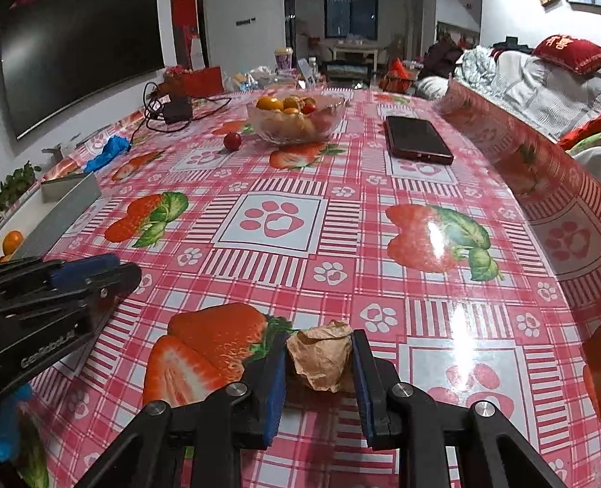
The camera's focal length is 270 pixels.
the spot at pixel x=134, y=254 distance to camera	185 millimetres
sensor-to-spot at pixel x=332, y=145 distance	305 millimetres
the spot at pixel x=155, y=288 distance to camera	157 millimetres
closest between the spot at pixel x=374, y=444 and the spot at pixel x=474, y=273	The spot at pixel x=374, y=444
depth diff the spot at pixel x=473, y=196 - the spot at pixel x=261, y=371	133 millimetres
